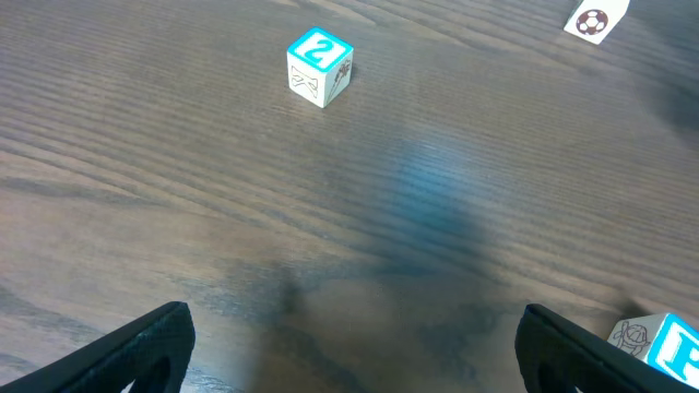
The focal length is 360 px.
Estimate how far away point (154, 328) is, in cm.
7.9
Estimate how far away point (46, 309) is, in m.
0.16
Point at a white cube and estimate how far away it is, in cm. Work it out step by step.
Pixel: (319, 55)
Endpoints: (288, 48), (347, 83)
Span in pixels = sqrt((347 - 288)^2 + (83 - 48)^2) = 69 px
True span: about 4.3 cm
Depth = focal length * true span / span in pixels = 360 * 4.3 / 69 = 22.4 cm
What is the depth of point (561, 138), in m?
0.24
